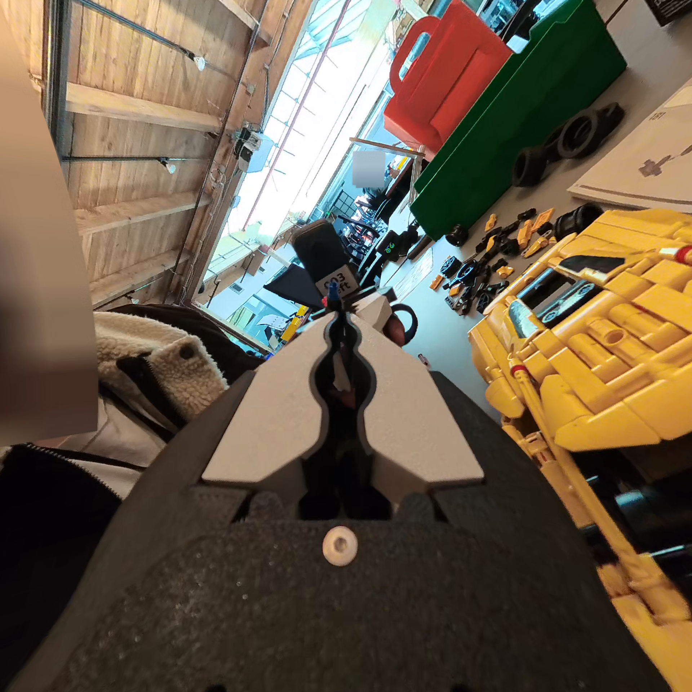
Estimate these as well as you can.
### The surface at (37, 495) is how far from the camera (inches)?
8.3

### Would you say the surface at (615, 243) lies more than 3in from where the camera is? True or false?
true

### please estimate depth for the surface at (57, 482)
I need it in inches.
8.7

### From the camera, how far is the surface at (685, 362) (inches)?
3.1

### Looking at this photo, what's the depth of the surface at (656, 555) (inches)?
3.1

### Tell me the distance from the viewpoint to the surface at (140, 495). I need it in inches.
2.4

### From where this photo was taken, how far away is the surface at (61, 496) (inches)?
8.6

